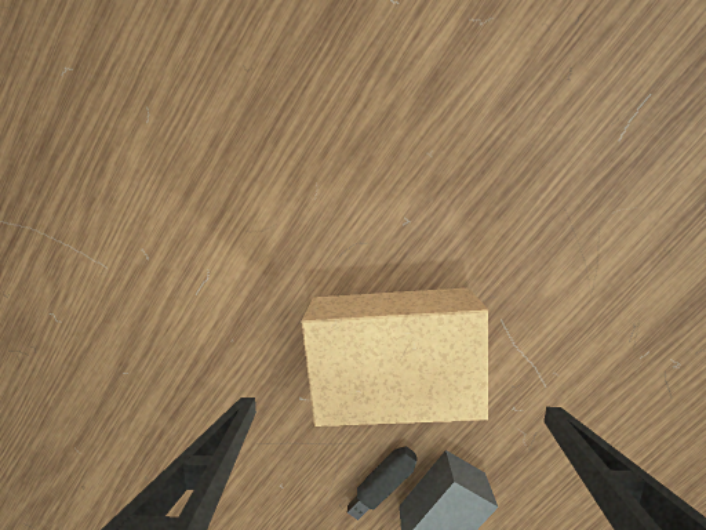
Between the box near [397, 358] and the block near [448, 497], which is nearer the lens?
the box

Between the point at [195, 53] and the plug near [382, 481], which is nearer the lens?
the point at [195, 53]

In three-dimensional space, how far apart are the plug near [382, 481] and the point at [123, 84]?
about 234 millimeters

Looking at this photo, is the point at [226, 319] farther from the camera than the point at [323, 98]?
yes

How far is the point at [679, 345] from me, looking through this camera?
about 178 millimeters

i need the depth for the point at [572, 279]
about 173 millimeters

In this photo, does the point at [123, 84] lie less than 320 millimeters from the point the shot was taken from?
yes

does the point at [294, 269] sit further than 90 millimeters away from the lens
yes

